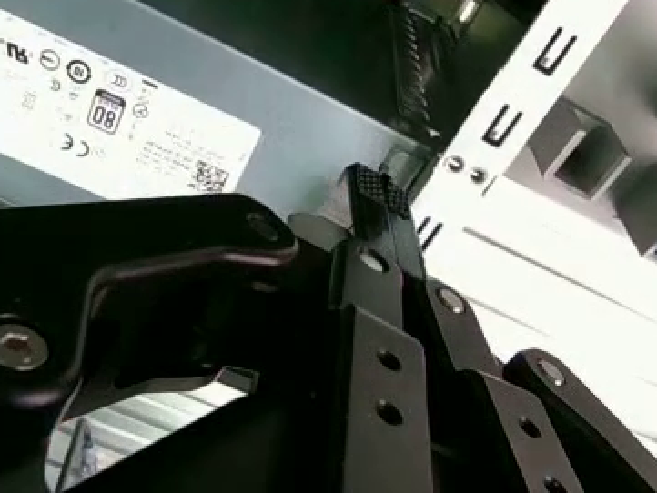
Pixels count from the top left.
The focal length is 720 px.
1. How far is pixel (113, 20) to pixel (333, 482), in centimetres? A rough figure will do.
roughly 16 centimetres
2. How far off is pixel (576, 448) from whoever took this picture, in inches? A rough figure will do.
roughly 4 inches
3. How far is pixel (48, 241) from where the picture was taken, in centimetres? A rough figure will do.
roughly 9 centimetres
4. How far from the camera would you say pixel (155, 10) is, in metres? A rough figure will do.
roughly 0.19 metres
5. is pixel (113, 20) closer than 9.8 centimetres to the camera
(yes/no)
no
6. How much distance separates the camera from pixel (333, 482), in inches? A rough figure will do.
roughly 3 inches
